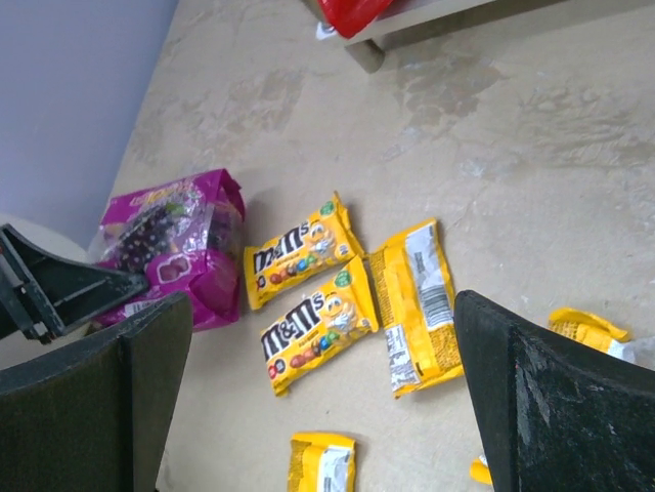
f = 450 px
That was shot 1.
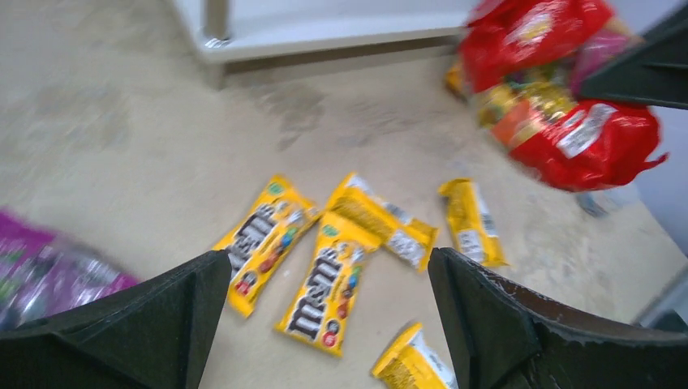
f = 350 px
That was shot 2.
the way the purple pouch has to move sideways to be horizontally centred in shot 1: right.
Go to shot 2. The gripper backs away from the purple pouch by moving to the left.
